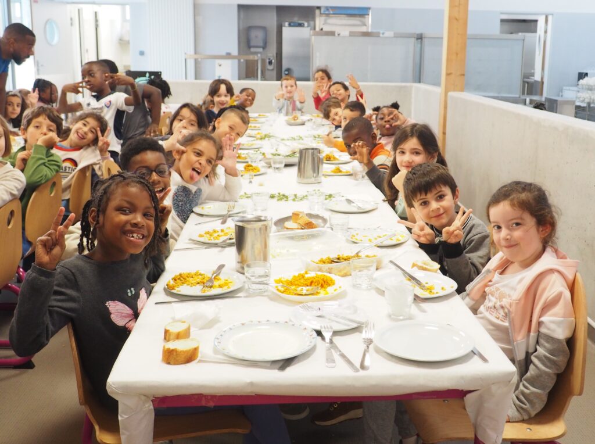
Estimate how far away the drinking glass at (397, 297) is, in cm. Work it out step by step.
Edges: (399, 280), (399, 319)
True span ≈ 9.7 cm
Apparent span = 319 - 280 = 39 px
Focal length ≈ 630 px
Distance from the camera = focal length × true span / apparent span = 630 × 9.7 / 39 = 156.7 cm
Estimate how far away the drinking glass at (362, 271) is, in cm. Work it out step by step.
Edges: (363, 257), (363, 289)
True span ≈ 9.1 cm
Apparent span = 289 - 257 = 32 px
Distance from the camera = focal length × true span / apparent span = 630 × 9.1 / 32 = 179.2 cm
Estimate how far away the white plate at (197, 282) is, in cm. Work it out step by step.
Edges: (165, 283), (244, 283)
True span ≈ 21.6 cm
Apparent span = 244 - 165 = 79 px
Distance from the camera = focal length × true span / apparent span = 630 × 21.6 / 79 = 172.3 cm
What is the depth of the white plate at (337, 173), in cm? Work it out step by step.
Edges: (323, 172), (351, 172)
True span ≈ 15.8 cm
Apparent span = 351 - 323 = 28 px
Distance from the camera = focal length × true span / apparent span = 630 × 15.8 / 28 = 355.5 cm
